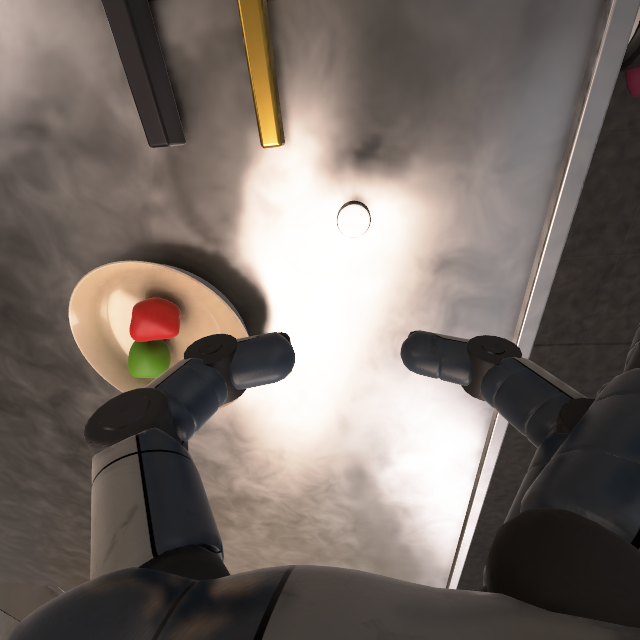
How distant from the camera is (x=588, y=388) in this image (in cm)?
145.7

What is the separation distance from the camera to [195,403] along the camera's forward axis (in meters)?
0.098

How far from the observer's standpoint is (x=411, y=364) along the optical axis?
0.111 m

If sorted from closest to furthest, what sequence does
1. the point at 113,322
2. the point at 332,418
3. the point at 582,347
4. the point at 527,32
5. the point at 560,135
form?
the point at 527,32 < the point at 560,135 < the point at 113,322 < the point at 332,418 < the point at 582,347

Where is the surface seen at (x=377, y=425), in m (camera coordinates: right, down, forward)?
(0.088, 0.161, 0.477)

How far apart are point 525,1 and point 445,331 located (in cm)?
29.0

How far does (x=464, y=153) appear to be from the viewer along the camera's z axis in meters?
0.282

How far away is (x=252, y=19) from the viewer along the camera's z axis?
0.233 meters

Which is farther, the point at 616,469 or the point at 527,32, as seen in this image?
the point at 527,32

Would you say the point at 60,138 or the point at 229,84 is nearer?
the point at 229,84

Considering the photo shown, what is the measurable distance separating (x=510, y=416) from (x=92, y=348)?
457mm

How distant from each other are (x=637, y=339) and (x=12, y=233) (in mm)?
535

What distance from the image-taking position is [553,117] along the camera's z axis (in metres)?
0.262

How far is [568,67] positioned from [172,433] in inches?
14.42

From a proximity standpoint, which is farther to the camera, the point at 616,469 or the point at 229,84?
the point at 229,84

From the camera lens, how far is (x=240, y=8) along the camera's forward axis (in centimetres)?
23.1

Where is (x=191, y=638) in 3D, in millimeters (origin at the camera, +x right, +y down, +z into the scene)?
(-11, 28, 27)

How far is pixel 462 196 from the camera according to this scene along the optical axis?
300 millimetres

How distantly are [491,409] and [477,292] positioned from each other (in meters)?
0.191

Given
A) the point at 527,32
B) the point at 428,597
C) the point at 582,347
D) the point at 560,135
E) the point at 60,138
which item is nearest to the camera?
the point at 428,597

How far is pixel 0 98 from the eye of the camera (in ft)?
0.965

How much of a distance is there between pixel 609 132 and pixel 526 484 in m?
1.363

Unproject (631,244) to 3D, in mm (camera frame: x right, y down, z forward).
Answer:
(1110, -269, 1113)
